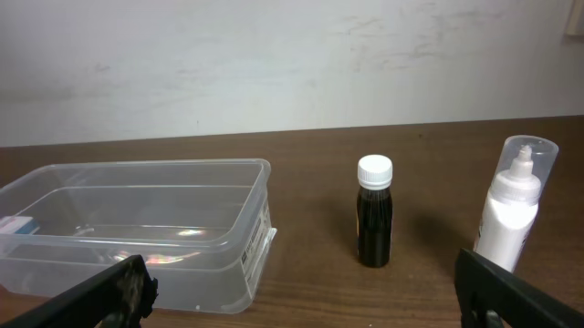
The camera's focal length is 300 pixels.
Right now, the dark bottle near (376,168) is 18.1cm from the gripper tips.
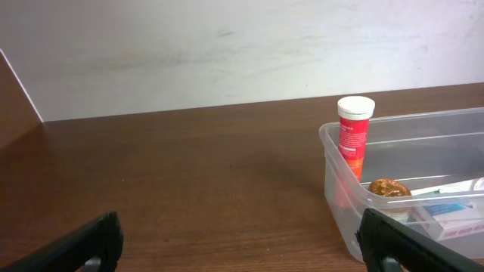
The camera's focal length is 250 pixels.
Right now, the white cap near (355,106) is 19.6cm from the gripper tips.
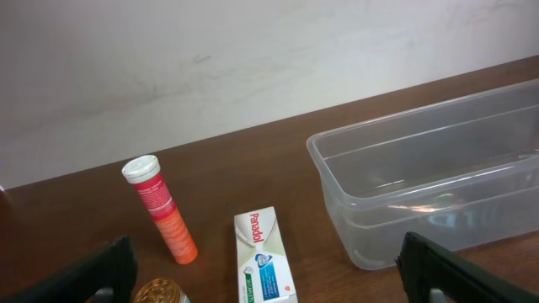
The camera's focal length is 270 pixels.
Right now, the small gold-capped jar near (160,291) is 18.6cm from the gripper tips.
